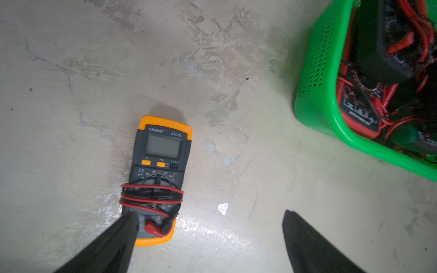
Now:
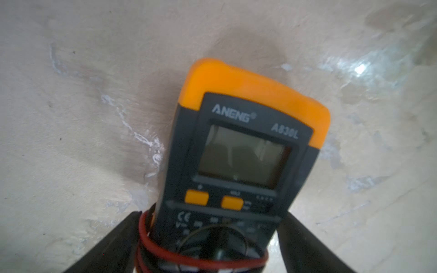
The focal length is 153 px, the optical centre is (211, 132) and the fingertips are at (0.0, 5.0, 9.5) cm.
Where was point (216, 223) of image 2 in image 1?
[155, 172]
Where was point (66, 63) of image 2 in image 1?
[86, 120]
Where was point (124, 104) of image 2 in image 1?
[114, 136]
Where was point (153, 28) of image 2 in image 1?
[130, 104]
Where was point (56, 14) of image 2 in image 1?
[85, 101]
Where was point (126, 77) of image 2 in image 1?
[116, 124]
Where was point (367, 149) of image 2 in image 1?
[226, 144]
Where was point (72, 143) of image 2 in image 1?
[81, 160]
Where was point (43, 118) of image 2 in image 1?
[66, 148]
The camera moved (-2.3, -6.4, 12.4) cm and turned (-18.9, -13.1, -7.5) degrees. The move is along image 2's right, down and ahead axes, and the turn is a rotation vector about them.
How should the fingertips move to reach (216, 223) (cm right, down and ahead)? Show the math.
Match in image 1: (155, 172)
Lens distortion: small
Without the rotation = (155, 172) rotated by (18.9, 13.1, 7.5) degrees = (192, 115)
Parallax in y = 115 - 223 = -108 px
Pixels from centre = 115 - 132 = -17 px
Depth = (focal length * move down - pixels from centre * move ahead) / parallax = (153 * (-6.4) - (-17) * 12.4) / (-108) = (-979.2 - (-210.8)) / (-108) = -768.4 / (-108) = 7.1 cm
Right of the camera ~ 0.2 cm
Down from the camera ~ 4.0 cm
From the fingertips = (right, down, depth) - fingertips = (0.2, 4.0, 7.1) - (0.0, 5.0, 9.5) = (0.2, -1.0, -2.4) cm
Would closing now pinch that exact spot? no
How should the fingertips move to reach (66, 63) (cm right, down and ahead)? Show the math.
Match in image 1: (86, 120)
Lens distortion: small
Without the rotation = (86, 120) rotated by (18.9, 13.1, 7.5) degrees = (133, 58)
Parallax in x = 133 - 66 = 67 px
Pixels from centre = 133 - 211 = -78 px
Depth = (focal length * move right - pixels from centre * move ahead) / parallax = (153 * (-2.3) - (-78) * 12.4) / 67 = (-351.9 - (-967.2)) / 67 = 615.3 / 67 = 9.2 cm
Right of the camera ~ -8.7 cm
Down from the camera ~ -3.9 cm
From the fingertips = (right, down, depth) - fingertips = (-8.7, -3.9, 9.2) - (0.0, 5.0, 9.5) = (-8.7, -8.9, -0.3) cm
Would closing now pinch that exact spot? no
